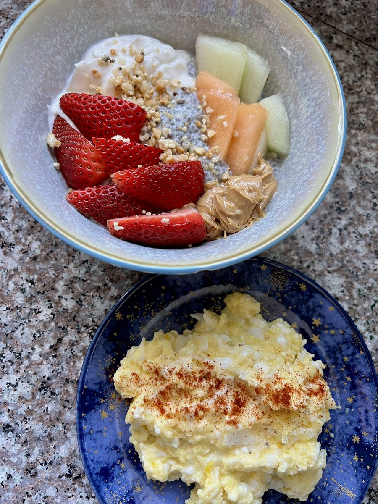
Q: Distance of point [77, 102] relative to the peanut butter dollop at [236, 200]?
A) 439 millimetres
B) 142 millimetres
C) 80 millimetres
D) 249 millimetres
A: C
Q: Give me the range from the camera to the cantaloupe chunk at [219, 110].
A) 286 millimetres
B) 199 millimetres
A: A
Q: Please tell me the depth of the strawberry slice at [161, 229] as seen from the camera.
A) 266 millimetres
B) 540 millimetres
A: A
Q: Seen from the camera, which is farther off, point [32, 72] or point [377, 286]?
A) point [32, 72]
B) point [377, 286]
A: B
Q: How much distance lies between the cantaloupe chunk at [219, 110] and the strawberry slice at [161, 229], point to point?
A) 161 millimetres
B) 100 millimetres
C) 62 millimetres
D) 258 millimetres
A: C
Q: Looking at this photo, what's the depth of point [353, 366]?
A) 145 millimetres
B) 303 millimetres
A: B
